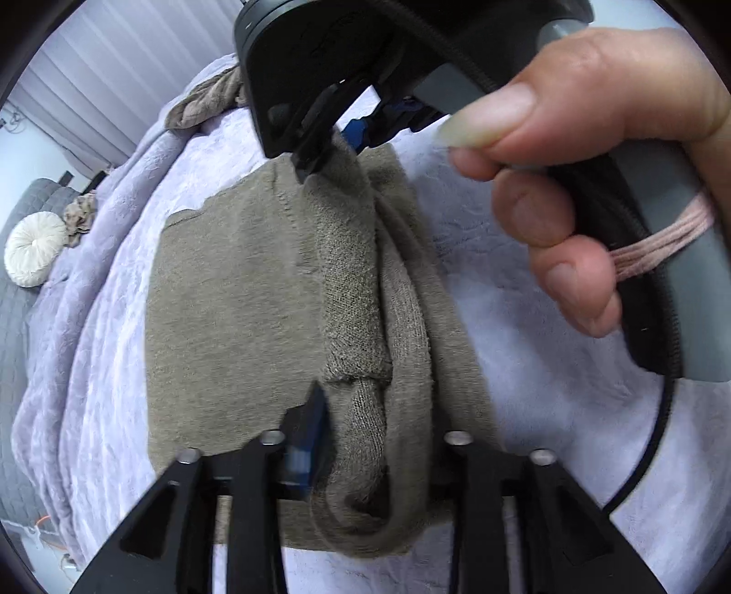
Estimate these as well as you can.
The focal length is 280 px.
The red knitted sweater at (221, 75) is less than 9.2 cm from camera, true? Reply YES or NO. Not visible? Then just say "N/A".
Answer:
N/A
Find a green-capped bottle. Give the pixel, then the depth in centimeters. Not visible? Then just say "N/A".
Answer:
N/A
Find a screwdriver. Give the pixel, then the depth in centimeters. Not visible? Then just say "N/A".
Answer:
N/A
